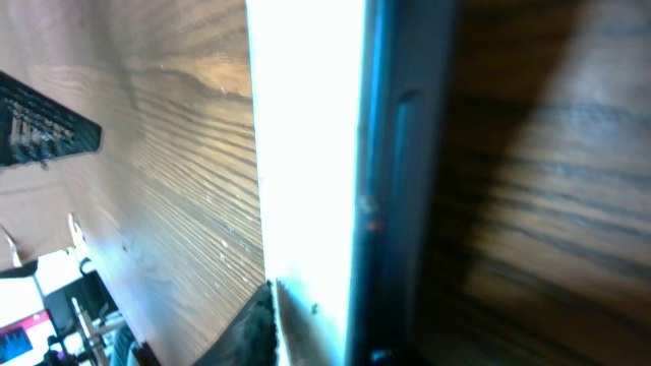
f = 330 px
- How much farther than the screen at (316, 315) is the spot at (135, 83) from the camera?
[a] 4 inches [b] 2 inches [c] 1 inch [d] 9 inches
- a
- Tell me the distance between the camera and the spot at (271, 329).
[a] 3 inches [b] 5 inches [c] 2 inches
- a
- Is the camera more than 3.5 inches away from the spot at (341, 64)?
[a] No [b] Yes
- a
